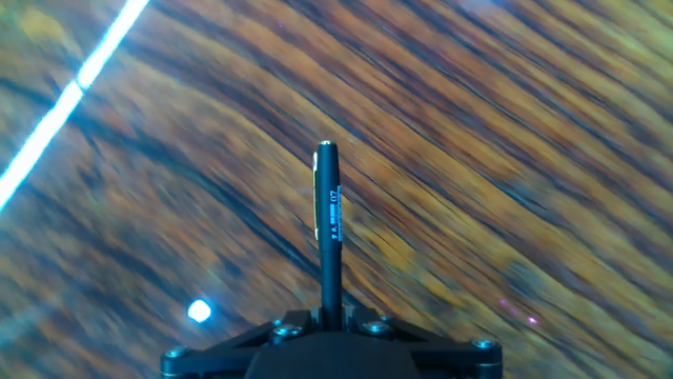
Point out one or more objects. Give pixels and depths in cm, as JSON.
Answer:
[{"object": "pen", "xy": [327, 233], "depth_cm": 15.6}]

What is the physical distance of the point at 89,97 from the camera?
1.118 ft

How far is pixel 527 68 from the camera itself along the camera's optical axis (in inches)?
12.45

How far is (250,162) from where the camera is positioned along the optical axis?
1.114ft

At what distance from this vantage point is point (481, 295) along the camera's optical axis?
1.121 ft

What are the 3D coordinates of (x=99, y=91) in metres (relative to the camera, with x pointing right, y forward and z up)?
(-0.171, 0.340, 0.067)

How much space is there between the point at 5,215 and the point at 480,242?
352 millimetres

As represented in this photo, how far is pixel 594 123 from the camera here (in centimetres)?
31.8

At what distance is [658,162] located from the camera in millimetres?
319

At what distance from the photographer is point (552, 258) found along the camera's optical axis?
0.33 meters

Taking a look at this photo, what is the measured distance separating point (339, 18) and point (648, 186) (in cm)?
23.7

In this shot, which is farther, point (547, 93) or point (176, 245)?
point (176, 245)

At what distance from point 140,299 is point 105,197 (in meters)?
0.08

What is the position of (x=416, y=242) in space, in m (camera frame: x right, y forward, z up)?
(0.055, 0.339, -0.041)

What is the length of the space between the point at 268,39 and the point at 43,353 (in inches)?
11.84

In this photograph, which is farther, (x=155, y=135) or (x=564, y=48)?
(x=155, y=135)

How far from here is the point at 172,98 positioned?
33.7 cm
